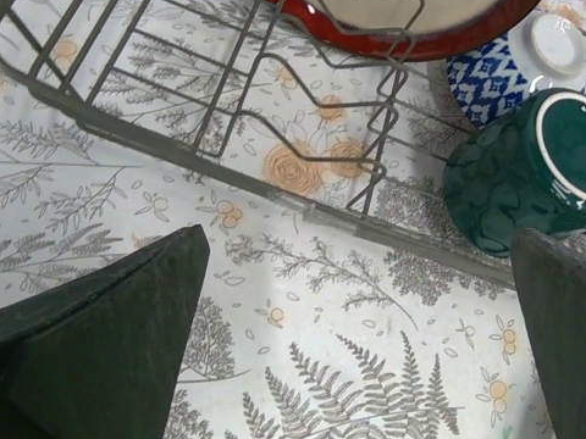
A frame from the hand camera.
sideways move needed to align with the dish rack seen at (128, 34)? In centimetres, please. 14.2 centimeters to the left.
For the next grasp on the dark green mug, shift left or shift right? Right.
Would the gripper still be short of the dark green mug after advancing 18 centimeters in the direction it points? No.
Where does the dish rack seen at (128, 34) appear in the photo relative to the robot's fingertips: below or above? Above.
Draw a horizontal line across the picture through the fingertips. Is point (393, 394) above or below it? Below.
